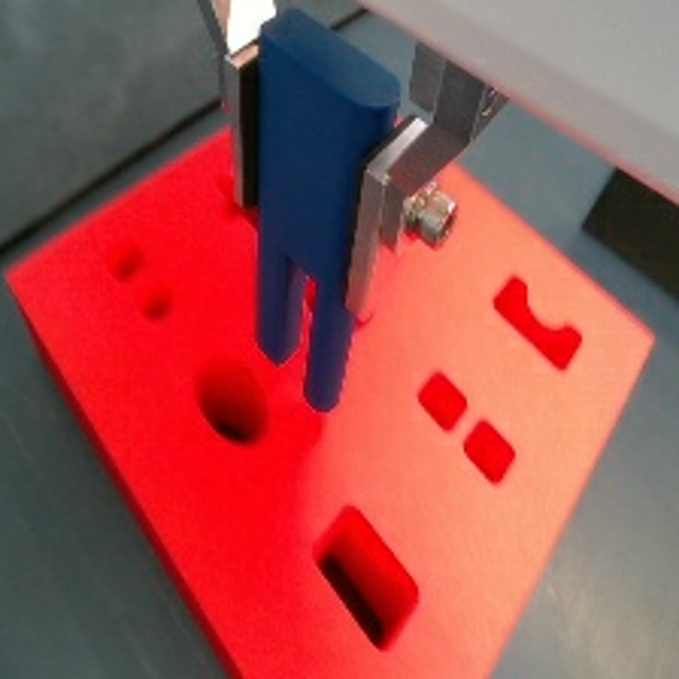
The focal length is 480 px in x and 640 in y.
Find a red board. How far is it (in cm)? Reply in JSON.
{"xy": [383, 550], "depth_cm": 18.4}
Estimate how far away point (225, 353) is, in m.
0.213
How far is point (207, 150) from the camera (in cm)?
27.3
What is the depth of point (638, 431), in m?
0.273
